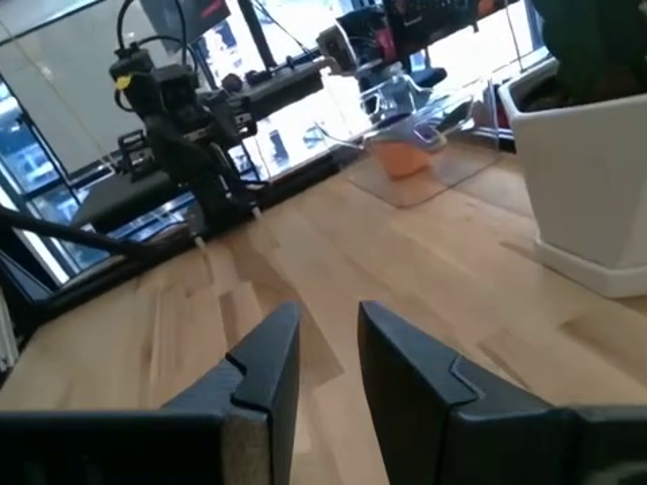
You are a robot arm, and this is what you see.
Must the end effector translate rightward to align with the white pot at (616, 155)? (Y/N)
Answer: Y
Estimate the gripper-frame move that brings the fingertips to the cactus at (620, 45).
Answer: Move the gripper 17.5 centimetres right, 7.5 centimetres up and 17.3 centimetres forward.
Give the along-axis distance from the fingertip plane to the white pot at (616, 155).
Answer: Close to 14.2 centimetres.
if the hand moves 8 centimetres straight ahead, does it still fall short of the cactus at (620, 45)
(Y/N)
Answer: Y
